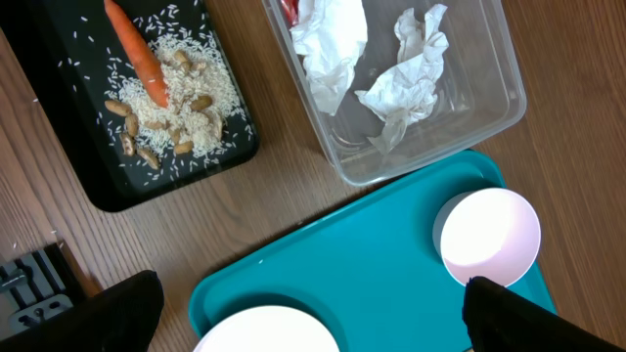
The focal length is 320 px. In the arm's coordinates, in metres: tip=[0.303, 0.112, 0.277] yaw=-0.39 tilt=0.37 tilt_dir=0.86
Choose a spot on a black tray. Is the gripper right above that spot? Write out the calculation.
Black tray: at (40, 22)
Where the gripper would land: (285, 179)
Offset right in the picture ≈ -0.254 m
Offset up in the picture ≈ 0.166 m
Picture right, in the arm's axes = (cos(yaw), sin(yaw)) = (cos(-0.39), sin(-0.39)) = (0.925, -0.380)
Picture up, in the arm's axes = (-sin(yaw), cos(yaw)) = (0.380, 0.925)
Move = offset right × picture right + offset up × picture up = -0.254 × (0.925, -0.380) + 0.166 × (0.380, 0.925) = (-0.172, 0.250) m
Goal = tip + move = (0.303, 0.112) + (-0.172, 0.250) = (0.131, 0.362) m
Distance to move = √((-0.172)² + 0.250²) = 0.303 m
Lined up (within 0.02 m)? 0.303 ≥ 0.02, so no
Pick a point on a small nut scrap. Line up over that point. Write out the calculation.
Small nut scrap: at (118, 108)
Where the gripper would land: (285, 179)
Offset right in the picture ≈ -0.180 m
Offset up in the picture ≈ 0.080 m
Picture right, in the arm's axes = (cos(yaw), sin(yaw)) = (cos(-0.39), sin(-0.39)) = (0.925, -0.380)
Picture up, in the arm's axes = (-sin(yaw), cos(yaw)) = (0.380, 0.925)
Move = offset right × picture right + offset up × picture up = -0.180 × (0.925, -0.380) + 0.080 × (0.380, 0.925) = (-0.136, 0.142) m
Goal = tip + move = (0.303, 0.112) + (-0.136, 0.142) = (0.167, 0.254) m
Distance to move = √((-0.136)² + 0.142²) = 0.197 m
Lined up before the move (within 0.02 m)? 0.197 ≥ 0.02, so no
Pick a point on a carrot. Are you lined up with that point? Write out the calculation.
Carrot: at (142, 58)
Where the gripper would land: (285, 179)
Offset right in the picture ≈ -0.146 m
Offset up in the picture ≈ 0.128 m
Picture right, in the arm's axes = (cos(yaw), sin(yaw)) = (cos(-0.39), sin(-0.39)) = (0.925, -0.380)
Picture up, in the arm's axes = (-sin(yaw), cos(yaw)) = (0.380, 0.925)
Move = offset right × picture right + offset up × picture up = -0.146 × (0.925, -0.380) + 0.128 × (0.380, 0.925) = (-0.086, 0.174) m
Goal = tip + move = (0.303, 0.112) + (-0.086, 0.174) = (0.217, 0.286) m
Distance to move = √((-0.086)² + 0.174²) = 0.194 m
Lined up (within 0.02 m)? 0.194 ≥ 0.02, so no
